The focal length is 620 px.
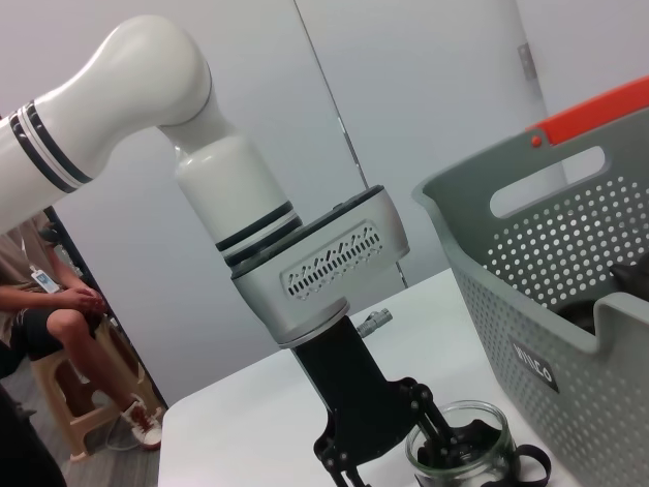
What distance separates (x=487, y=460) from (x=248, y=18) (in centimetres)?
58.7

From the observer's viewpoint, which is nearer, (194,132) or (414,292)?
(194,132)

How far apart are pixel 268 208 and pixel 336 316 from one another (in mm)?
82

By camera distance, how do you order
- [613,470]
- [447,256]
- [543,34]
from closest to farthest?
[613,470], [447,256], [543,34]

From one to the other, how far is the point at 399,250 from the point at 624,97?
0.936 feet

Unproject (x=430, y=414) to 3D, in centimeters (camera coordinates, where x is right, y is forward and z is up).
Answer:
(7.4, 44.0, -12.0)

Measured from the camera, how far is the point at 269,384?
2.369 feet

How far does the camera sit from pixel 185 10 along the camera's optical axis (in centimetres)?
76.7

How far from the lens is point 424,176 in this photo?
0.853 m

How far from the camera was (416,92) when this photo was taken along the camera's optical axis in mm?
817

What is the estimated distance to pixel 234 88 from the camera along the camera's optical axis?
799mm

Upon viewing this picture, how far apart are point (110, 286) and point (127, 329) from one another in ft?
0.223

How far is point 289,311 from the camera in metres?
0.391

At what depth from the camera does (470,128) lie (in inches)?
33.01

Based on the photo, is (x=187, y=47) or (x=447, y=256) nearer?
(x=187, y=47)

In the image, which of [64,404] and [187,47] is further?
[64,404]

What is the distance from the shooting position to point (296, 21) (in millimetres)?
779

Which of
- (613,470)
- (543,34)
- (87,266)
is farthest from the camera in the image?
(87,266)

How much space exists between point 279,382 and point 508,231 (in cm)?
31.5

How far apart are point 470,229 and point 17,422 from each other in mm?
473

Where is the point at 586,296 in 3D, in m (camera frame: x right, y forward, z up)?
(0.245, 0.586, -0.049)

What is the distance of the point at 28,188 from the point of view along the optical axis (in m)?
0.400

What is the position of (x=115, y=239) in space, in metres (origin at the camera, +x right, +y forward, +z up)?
(-0.285, 0.860, 0.006)
